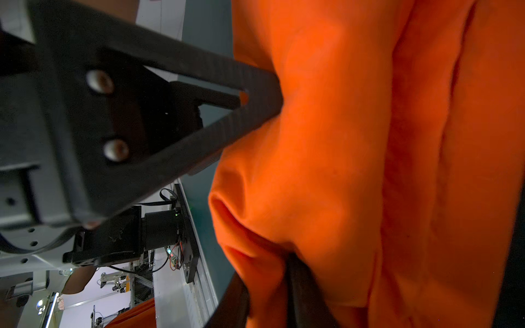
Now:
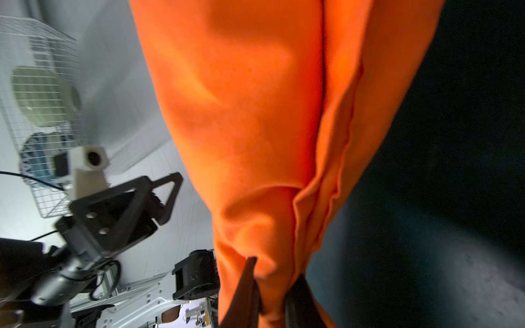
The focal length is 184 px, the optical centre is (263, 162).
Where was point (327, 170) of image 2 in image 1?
moved
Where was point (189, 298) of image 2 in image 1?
[93, 265]
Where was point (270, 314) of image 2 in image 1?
moved
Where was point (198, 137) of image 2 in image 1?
moved
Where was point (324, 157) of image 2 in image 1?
moved
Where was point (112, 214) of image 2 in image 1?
moved
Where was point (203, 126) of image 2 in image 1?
moved
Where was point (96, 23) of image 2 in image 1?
out of view
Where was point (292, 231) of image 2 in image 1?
moved
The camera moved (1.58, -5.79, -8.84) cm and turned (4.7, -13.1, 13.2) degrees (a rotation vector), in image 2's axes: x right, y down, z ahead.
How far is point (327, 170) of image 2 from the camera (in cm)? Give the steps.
Same point in image 1: it moved, so can't triangulate
Estimated depth ≈ 6.5 cm
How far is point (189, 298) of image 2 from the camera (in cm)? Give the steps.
Same point in image 1: (93, 265)
Lens distortion: small, but non-square pixels can throw off triangulation
Estimated depth ≈ 37.0 cm
